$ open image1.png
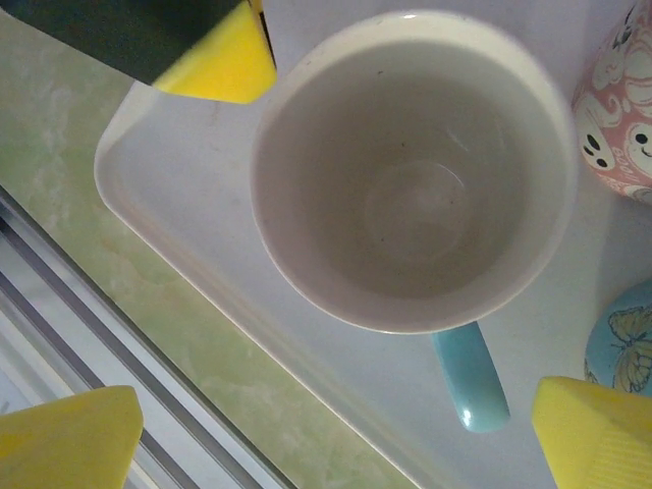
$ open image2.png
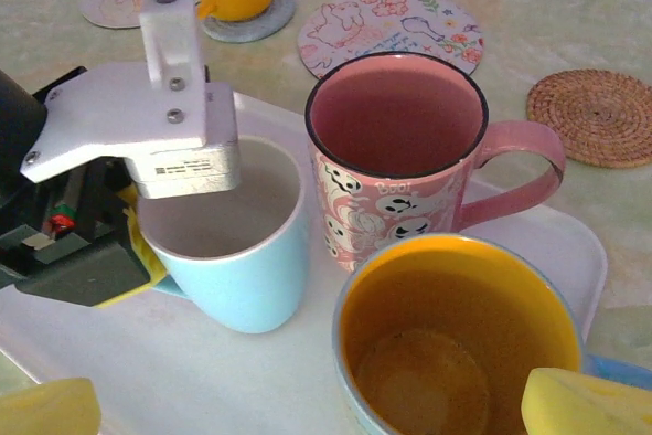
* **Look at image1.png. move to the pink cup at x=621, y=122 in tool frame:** Right by 0.099m, up by 0.054m, forward by 0.072m.
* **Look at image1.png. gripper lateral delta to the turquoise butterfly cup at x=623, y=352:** Right by 0.103m.
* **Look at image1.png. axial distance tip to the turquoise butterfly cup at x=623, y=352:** 0.042m.
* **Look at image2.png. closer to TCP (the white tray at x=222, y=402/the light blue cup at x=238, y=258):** The light blue cup.
